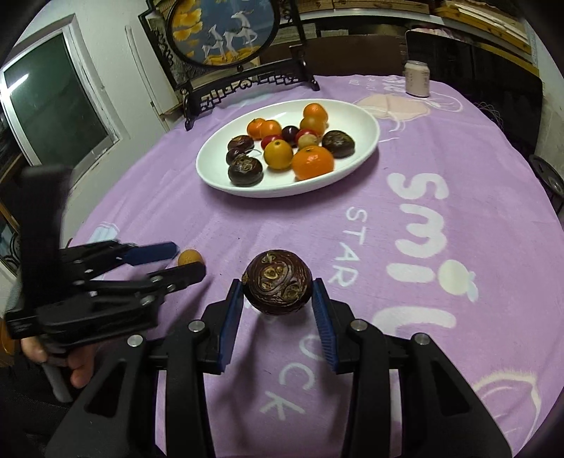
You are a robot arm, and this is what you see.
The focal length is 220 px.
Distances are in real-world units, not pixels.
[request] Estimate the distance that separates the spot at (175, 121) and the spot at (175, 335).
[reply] about 67.4 in
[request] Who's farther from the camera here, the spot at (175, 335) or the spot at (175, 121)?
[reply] the spot at (175, 121)
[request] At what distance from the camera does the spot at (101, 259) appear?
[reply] about 5.3 in
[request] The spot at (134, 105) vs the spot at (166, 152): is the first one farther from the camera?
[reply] yes
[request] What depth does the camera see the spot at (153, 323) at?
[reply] about 4.0 in
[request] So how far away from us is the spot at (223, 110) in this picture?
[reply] about 21.4 in
